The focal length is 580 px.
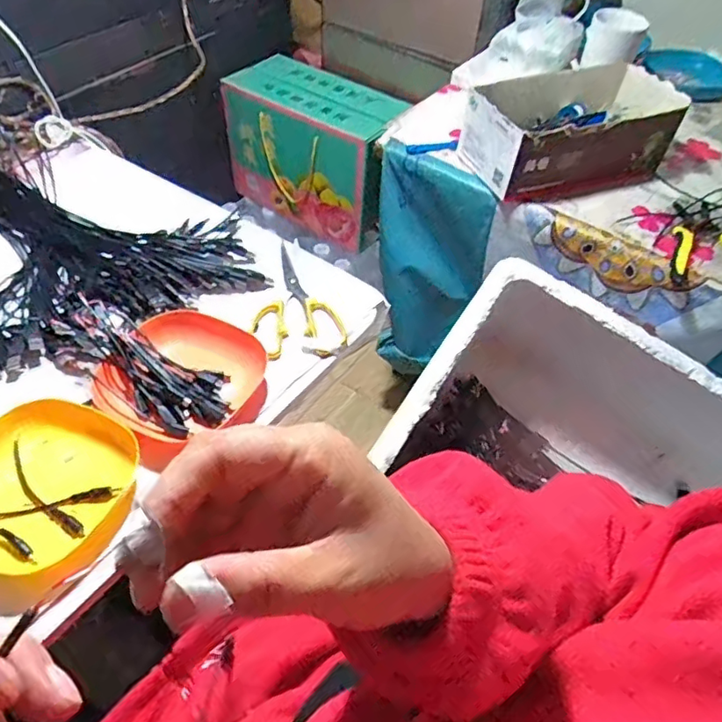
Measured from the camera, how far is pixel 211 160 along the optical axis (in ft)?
3.67

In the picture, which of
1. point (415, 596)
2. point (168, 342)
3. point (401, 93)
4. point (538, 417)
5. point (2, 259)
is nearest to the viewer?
point (415, 596)

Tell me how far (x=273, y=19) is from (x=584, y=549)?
3.561 feet

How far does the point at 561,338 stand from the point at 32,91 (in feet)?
2.47

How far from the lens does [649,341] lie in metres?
0.63

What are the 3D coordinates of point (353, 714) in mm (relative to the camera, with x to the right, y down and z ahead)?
(-4, 192, 316)

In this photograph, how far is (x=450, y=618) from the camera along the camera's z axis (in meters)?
0.24

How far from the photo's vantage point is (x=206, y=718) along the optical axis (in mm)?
424

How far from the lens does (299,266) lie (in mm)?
653

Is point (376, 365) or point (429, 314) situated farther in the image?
point (376, 365)

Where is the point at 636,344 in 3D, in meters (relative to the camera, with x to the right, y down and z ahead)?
(0.299, -0.018, 0.632)

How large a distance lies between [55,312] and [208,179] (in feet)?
2.04

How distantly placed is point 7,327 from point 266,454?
0.50m

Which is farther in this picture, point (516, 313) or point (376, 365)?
point (376, 365)

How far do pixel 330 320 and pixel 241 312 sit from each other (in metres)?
0.10

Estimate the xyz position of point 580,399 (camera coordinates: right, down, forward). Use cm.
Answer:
(29.5, 5.1, 78.2)

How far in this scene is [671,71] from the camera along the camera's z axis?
95.2 cm

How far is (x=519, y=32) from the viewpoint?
83.5 centimetres

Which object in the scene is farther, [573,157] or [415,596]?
[573,157]

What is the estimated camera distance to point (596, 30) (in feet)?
2.73

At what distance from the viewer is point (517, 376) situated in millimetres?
824

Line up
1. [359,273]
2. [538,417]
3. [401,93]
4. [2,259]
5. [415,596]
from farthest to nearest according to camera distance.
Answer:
[359,273]
[401,93]
[538,417]
[2,259]
[415,596]

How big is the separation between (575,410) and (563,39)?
0.55 metres
